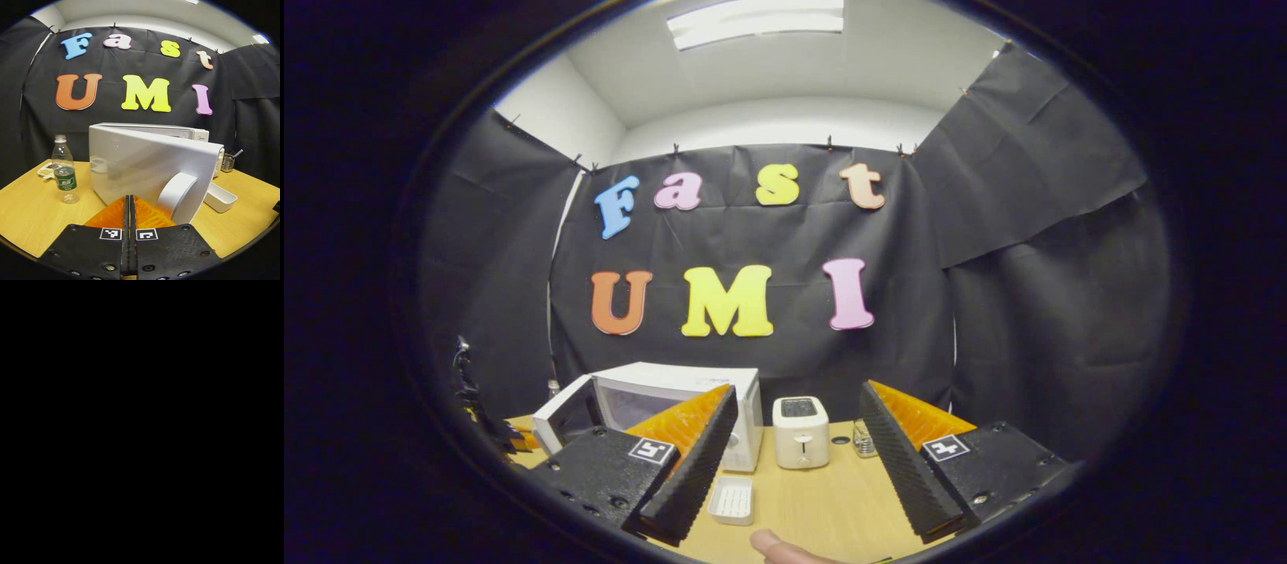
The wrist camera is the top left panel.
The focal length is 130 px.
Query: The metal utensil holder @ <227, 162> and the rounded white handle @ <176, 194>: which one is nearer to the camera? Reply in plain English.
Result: In this photo, of the metal utensil holder @ <227, 162> and the rounded white handle @ <176, 194>, the one closer to the camera is the rounded white handle.
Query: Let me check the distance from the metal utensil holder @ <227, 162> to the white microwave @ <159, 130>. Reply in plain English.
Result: Measured point to point, the metal utensil holder @ <227, 162> and the white microwave @ <159, 130> are 0.499 m apart.
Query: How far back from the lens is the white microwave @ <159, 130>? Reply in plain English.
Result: The range from the camera to the white microwave @ <159, 130> is 0.362 m.
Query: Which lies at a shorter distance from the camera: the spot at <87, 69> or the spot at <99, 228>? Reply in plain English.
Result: When the spot at <87, 69> and the spot at <99, 228> are compared by distance to the camera, the closer is the spot at <99, 228>.
